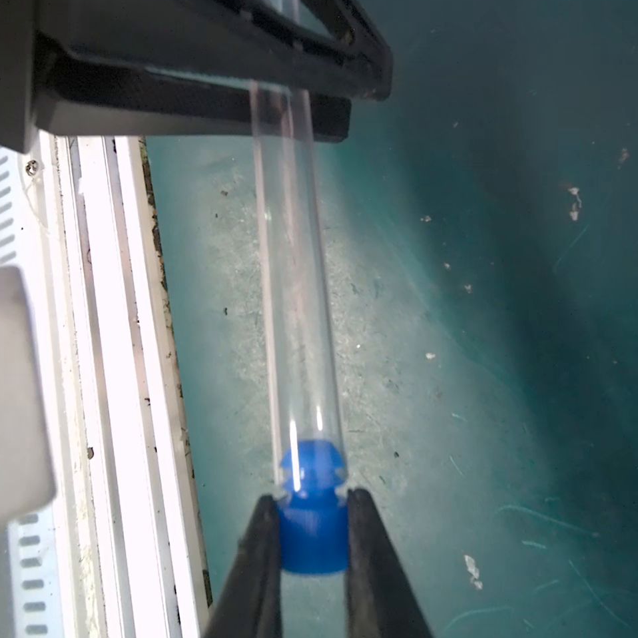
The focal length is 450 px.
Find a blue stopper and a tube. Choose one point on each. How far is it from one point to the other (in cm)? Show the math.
Blue stopper: pixel (313, 511), depth ≈ 8.7 cm
Tube: pixel (309, 461), depth ≈ 9.2 cm
Offset across the image ≈ 0.7 cm
Depth offset = 9.2 − 8.7 = 0.5 cm
Distance = √(offset across the image² + depth offset²) = √(0.7² + 0.5²) = 0.9 cm
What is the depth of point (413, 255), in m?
0.201
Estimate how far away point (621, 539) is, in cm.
16.1
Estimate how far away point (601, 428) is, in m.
0.167
